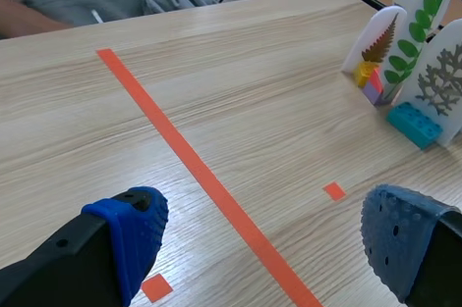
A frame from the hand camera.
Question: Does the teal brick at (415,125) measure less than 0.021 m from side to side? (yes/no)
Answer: No.

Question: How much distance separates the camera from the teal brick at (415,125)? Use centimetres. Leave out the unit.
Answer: 49.6

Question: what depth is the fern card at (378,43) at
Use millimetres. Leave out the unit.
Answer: 526

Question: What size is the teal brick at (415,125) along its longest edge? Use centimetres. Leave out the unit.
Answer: 7.1

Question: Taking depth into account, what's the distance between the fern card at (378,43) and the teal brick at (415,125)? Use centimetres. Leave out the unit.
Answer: 12.6

